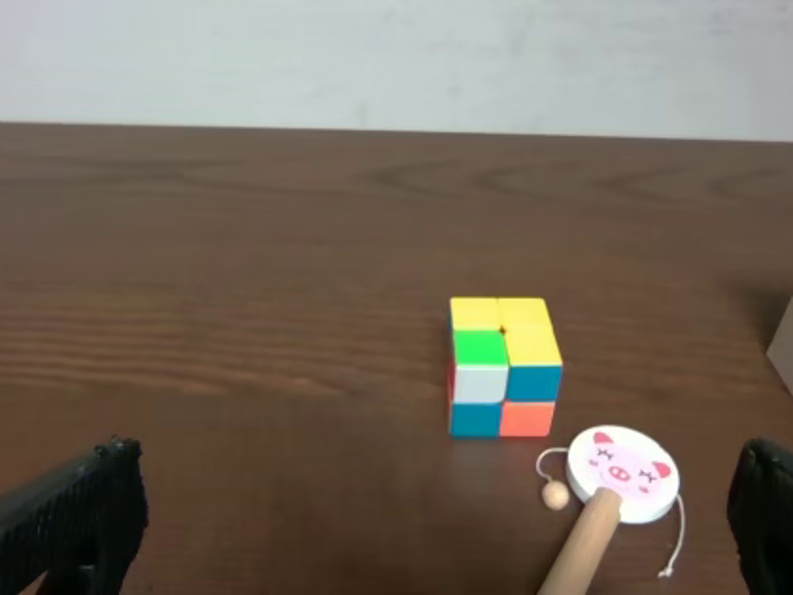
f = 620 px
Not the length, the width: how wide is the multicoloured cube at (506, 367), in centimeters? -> Around 5.1 cm across.
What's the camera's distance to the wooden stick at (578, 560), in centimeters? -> The depth is 24.2 cm.
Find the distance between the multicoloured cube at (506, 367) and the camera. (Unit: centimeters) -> It's 27.9 cm away.
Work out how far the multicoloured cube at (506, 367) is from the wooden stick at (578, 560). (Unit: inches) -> 3.3 in
